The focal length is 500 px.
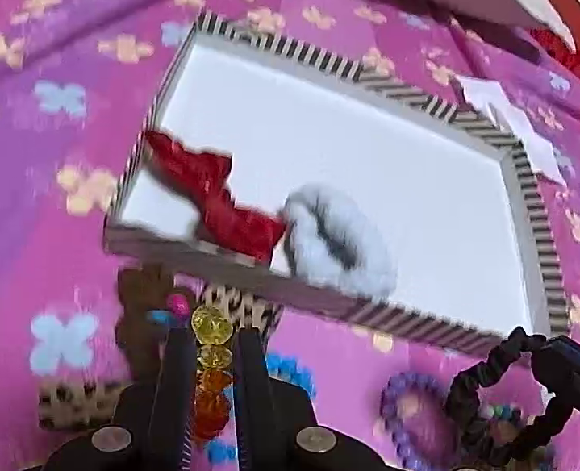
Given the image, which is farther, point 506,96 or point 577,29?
point 577,29

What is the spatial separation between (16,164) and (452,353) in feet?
1.052

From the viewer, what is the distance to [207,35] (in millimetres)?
400

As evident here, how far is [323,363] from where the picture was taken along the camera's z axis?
29.0cm

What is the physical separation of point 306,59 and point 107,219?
9.72 inches

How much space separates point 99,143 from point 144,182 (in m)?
0.047

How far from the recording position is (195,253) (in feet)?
0.858

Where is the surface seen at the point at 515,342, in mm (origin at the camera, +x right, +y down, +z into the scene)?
(105, 49, 210)

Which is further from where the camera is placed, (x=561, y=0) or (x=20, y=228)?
(x=561, y=0)

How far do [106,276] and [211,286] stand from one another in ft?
0.202

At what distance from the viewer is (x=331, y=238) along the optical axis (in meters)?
0.300

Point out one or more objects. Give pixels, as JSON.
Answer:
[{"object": "amber beaded bracelet", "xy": [213, 374]}, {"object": "scrunchie", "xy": [491, 393]}]

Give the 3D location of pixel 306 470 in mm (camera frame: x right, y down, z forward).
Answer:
(4, 39, 77)

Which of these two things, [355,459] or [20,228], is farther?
[20,228]

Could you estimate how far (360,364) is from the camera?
0.298 m

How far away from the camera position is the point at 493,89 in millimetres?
532

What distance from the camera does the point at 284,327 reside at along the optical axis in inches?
11.51

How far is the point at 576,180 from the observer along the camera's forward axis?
54.4cm
